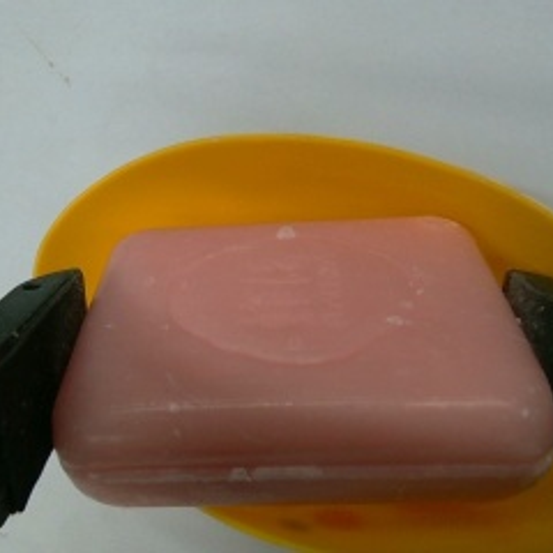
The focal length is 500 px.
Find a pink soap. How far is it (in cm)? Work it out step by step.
Pixel: (305, 367)
Edge pixels: (67, 373), (530, 353)
Span in pixels = √((530 − 67)² + (373 − 353)²) = 463 px
Actual span ≈ 7.0 cm
Depth = focal length × actual span ÷ span in pixels = 500 × 7.0 ÷ 463 = 7.6 cm
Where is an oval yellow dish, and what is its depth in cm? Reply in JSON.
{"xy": [256, 178], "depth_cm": 11.4}
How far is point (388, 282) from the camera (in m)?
0.082
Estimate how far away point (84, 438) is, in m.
0.070
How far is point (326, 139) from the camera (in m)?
0.104
